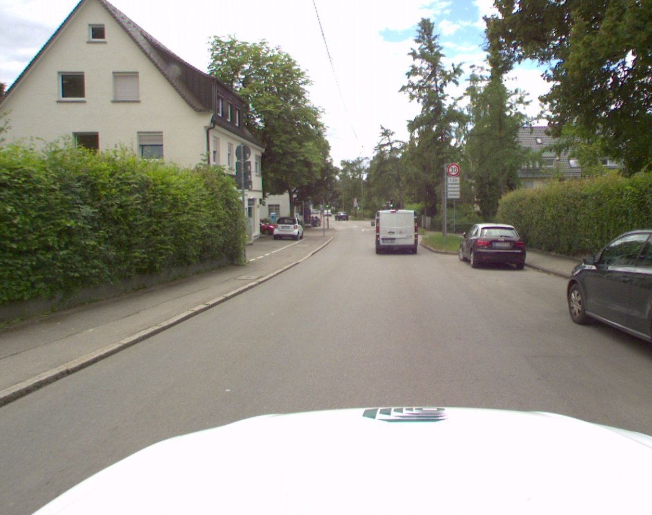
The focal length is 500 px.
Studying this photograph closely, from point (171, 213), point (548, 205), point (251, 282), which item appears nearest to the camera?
point (171, 213)

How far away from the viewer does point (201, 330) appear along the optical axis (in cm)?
782

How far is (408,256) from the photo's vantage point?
65.3ft

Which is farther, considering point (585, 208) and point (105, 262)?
point (585, 208)

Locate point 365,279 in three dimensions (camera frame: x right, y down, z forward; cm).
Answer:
(107, 54, 1280)

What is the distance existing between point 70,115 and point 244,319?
20.5 m

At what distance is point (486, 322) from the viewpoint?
7102 mm

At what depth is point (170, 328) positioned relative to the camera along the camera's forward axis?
8.12 m

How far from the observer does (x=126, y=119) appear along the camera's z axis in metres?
24.4

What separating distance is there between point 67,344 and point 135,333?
84cm

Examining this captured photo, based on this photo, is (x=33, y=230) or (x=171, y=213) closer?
(x=33, y=230)

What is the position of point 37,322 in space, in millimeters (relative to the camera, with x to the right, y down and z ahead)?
(-4071, 892, 8086)

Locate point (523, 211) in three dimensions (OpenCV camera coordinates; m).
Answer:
(8.84, -2.00, 21.30)

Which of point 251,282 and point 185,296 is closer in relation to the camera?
point 185,296

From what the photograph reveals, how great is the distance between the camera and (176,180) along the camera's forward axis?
1298 centimetres

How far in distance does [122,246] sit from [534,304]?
7.97 meters

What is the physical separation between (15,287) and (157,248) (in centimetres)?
404

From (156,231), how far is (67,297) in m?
2.84

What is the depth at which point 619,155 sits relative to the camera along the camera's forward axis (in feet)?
29.4

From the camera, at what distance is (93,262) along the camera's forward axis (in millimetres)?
9612

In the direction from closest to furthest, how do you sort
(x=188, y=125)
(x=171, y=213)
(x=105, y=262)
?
(x=105, y=262)
(x=171, y=213)
(x=188, y=125)

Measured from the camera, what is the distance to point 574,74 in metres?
5.53

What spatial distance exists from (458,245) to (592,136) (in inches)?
476
